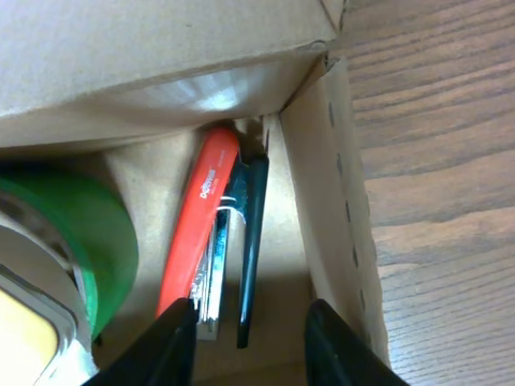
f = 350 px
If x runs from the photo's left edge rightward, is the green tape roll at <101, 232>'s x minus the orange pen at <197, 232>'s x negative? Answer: yes
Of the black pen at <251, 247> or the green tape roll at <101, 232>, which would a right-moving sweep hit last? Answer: the black pen
